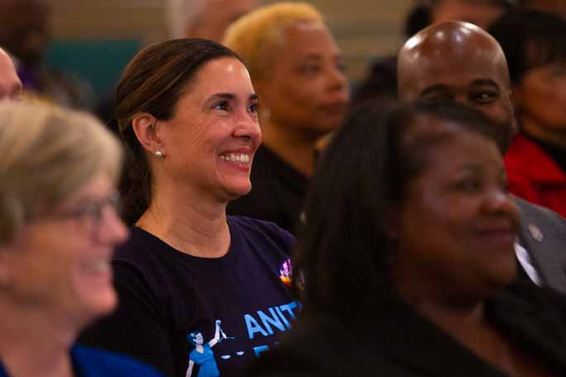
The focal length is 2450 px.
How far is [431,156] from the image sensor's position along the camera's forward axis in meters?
3.96

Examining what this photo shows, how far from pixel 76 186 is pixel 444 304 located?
903mm

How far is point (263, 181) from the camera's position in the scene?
763 cm

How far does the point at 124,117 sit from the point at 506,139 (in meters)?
1.06

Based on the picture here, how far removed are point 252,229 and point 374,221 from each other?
81.2 inches

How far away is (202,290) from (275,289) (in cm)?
34

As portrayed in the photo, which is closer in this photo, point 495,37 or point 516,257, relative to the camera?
point 516,257

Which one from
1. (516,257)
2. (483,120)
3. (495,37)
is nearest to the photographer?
(483,120)

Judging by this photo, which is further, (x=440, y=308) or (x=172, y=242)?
(x=172, y=242)

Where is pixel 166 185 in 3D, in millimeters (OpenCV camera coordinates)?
(-270, -8, 5652)

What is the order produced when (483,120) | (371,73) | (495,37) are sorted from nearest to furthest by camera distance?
(483,120) < (495,37) < (371,73)

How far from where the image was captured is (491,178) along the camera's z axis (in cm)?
401

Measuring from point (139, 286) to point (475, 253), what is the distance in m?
1.42

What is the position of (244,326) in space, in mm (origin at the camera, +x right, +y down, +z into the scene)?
(-84, 303, 5369)

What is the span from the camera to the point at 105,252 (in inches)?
137

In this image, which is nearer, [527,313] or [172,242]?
[527,313]

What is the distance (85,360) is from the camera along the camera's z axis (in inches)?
150

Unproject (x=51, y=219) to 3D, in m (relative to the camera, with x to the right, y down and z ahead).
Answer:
(-0.32, 0.04, 3.36)

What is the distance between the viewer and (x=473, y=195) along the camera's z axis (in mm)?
3948

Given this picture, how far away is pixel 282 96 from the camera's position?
8.09m

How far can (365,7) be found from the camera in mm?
17780

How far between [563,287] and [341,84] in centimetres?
277

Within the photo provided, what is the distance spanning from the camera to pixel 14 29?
35.9 ft
